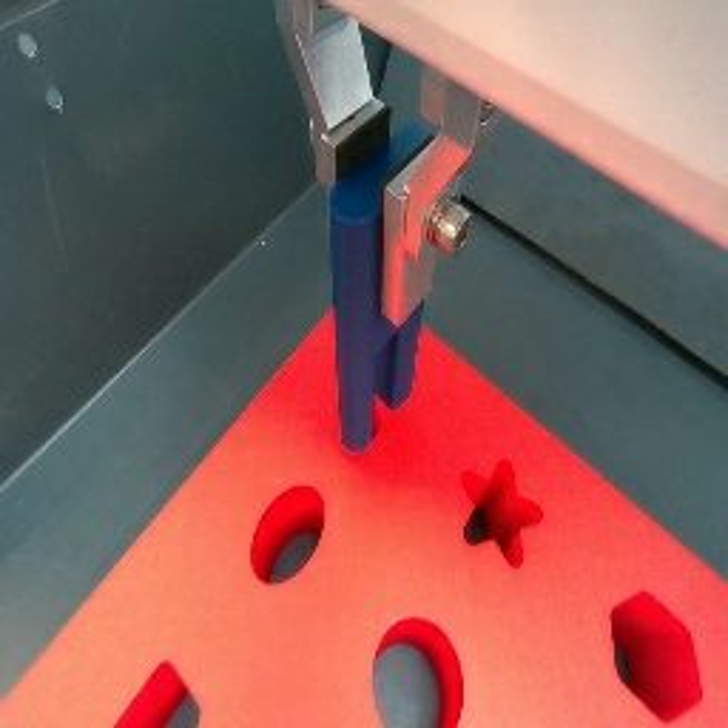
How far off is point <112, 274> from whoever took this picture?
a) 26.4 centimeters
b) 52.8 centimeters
a

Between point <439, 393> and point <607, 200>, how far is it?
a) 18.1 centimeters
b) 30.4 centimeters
a

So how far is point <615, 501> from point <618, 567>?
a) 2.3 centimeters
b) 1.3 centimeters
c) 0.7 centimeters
a

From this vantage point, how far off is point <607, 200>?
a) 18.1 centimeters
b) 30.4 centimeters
b

